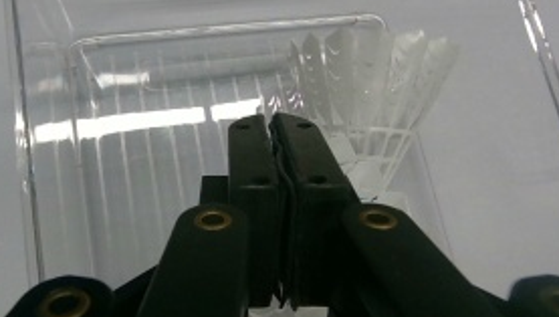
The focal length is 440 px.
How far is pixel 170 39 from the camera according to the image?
7.82 inches

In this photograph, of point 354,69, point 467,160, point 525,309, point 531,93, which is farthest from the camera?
point 531,93

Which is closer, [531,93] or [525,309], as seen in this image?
[525,309]

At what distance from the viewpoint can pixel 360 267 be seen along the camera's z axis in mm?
72

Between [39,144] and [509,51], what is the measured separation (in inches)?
9.29

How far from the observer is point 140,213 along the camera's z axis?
0.173 m

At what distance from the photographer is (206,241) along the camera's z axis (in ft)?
0.236

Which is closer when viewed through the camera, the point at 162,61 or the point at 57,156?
the point at 57,156

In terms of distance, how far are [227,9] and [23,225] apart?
0.433 ft

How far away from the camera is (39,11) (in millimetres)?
188

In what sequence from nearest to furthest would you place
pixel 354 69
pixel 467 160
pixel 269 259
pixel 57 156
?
pixel 269 259
pixel 354 69
pixel 57 156
pixel 467 160

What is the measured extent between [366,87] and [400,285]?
0.094 m

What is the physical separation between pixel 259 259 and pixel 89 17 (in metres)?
0.157

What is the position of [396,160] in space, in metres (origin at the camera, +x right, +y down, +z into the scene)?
(0.042, 0.001, 0.165)

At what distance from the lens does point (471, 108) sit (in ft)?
0.746

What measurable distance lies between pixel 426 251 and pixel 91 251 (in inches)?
5.31

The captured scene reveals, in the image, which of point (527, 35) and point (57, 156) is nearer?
point (57, 156)

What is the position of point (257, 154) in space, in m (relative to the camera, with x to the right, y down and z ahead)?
(-0.005, -0.001, 0.101)

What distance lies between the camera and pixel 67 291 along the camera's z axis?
0.197ft

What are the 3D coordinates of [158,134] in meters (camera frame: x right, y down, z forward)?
(-0.052, -0.010, 0.185)

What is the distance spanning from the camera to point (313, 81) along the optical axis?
0.159m

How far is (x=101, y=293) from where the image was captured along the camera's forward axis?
60 mm

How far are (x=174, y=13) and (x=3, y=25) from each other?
0.247ft
